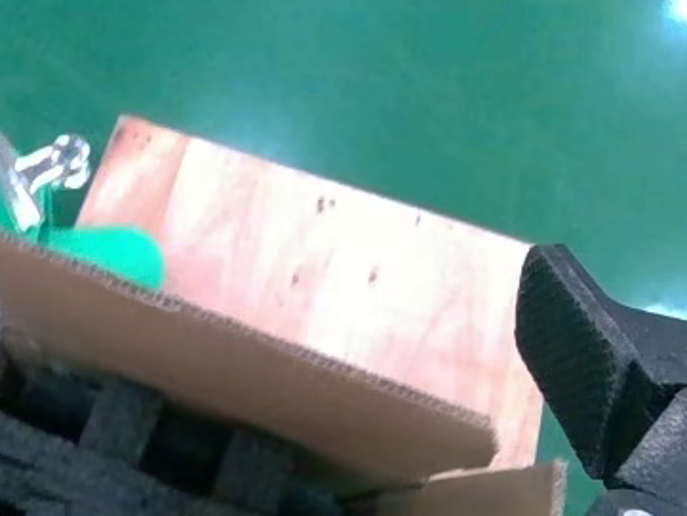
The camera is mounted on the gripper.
Measured from the camera, the spot at pixel <646, 4> is 65.0 cm away.
By my estimate, the spot at pixel <31, 8> is 53.5 cm from the camera.
The image puts the spot at pixel <674, 244> at a depth of 60.9 cm.
